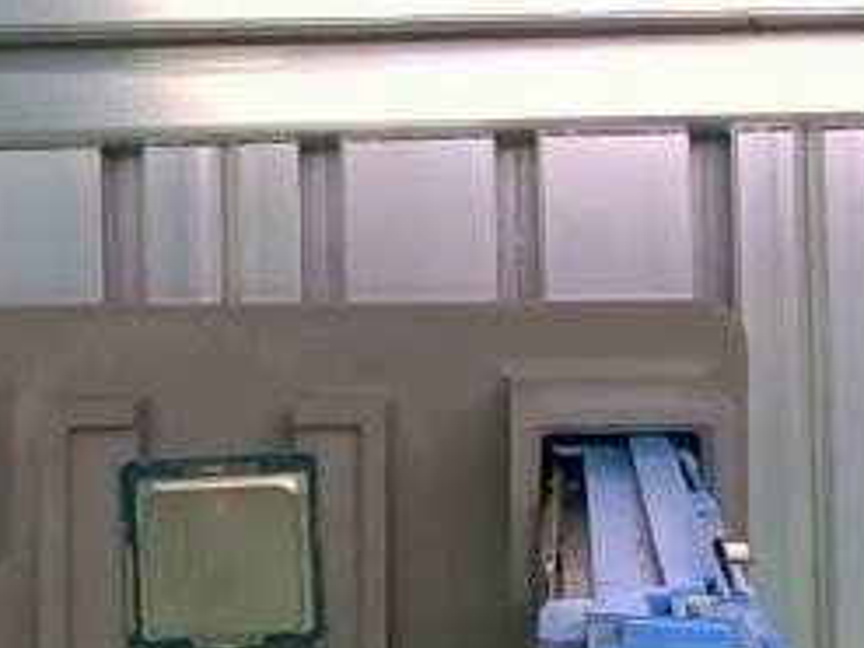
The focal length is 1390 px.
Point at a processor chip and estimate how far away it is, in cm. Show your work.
Position in the image: (218, 530)
Edge pixels: (128, 562), (317, 551)
Apparent size = √((317 − 128)² + (562 − 551)²) = 189 px
Real size ≈ 3.5 cm
Depth = focal length × real size / apparent size = 1390 × 3.5 / 189 = 25.7 cm
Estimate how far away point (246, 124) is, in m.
0.280
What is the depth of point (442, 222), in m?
0.281
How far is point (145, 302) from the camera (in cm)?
27.8
